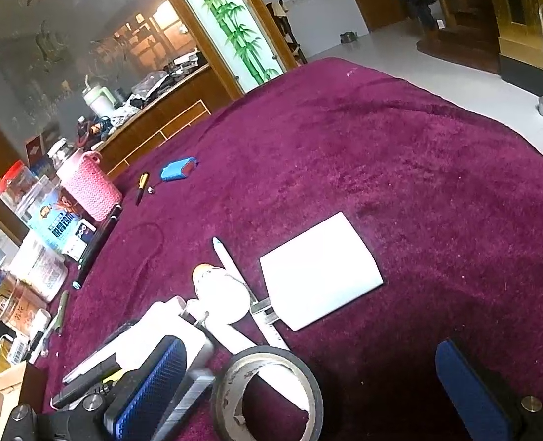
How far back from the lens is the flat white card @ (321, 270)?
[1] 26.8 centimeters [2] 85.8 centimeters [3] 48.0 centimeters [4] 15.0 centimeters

4

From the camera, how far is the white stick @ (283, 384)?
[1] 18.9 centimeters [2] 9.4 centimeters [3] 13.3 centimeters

3

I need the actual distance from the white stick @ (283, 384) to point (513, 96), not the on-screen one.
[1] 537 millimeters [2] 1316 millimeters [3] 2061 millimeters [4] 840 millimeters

3

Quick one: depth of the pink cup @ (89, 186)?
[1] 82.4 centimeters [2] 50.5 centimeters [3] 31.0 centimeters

2

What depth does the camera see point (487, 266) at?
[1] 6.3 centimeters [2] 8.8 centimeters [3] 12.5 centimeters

3

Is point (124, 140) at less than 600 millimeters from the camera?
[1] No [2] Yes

1

